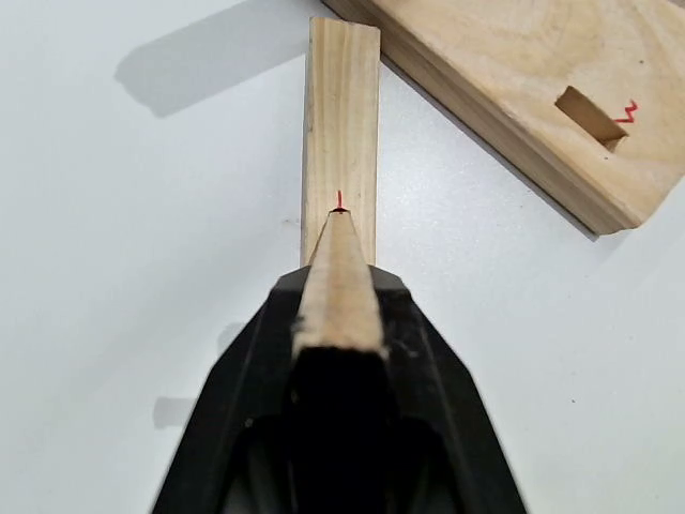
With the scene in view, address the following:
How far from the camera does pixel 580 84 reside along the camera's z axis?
0.440 feet

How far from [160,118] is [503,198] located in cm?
18.6

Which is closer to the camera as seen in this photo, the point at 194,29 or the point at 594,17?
the point at 594,17

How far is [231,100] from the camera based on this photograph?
0.568 ft

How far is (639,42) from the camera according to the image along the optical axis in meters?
0.135

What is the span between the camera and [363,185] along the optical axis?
14.2 centimetres

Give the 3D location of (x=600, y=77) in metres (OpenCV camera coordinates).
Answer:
(0.109, -0.078, 0.134)

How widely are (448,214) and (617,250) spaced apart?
0.086 metres

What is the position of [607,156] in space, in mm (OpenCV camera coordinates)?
(110, -45, 133)

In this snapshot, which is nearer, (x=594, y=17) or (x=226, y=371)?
(x=226, y=371)

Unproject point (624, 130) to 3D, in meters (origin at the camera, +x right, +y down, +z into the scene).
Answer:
(0.117, -0.056, 0.133)

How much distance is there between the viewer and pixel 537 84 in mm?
134

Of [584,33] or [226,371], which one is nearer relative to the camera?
[226,371]

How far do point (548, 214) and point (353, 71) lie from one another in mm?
118

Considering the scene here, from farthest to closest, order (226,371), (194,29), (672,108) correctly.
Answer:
(194,29) > (672,108) > (226,371)

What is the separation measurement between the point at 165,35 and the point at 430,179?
16.6cm

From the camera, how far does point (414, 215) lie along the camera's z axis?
0.536 ft

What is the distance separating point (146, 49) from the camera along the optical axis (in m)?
0.179

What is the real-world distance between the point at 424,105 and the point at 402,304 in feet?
0.435

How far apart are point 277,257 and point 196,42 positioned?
0.419 ft

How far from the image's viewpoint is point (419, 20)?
5.36 inches

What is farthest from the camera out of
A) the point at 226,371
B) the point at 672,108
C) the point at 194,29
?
the point at 194,29

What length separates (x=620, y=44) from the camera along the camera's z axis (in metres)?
0.135
